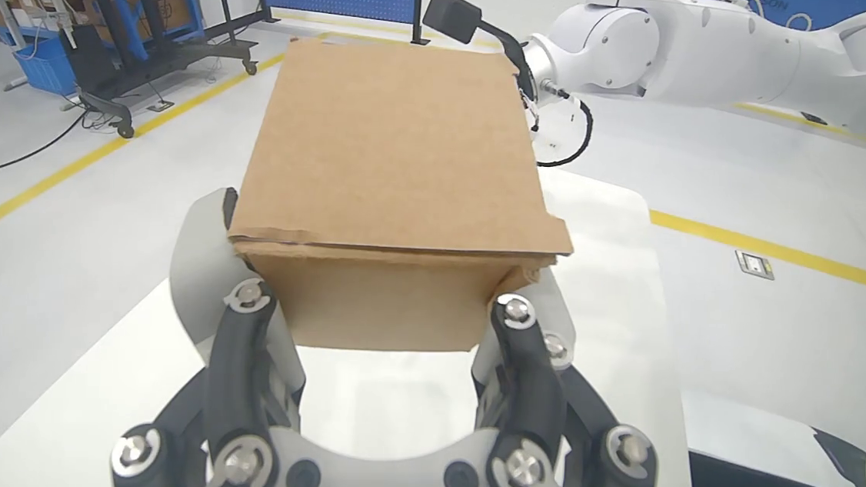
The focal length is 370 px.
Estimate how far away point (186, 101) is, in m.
2.167
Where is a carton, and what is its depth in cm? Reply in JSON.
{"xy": [394, 168], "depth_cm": 10.0}
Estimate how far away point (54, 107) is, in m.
2.093
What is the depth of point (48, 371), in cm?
94.1
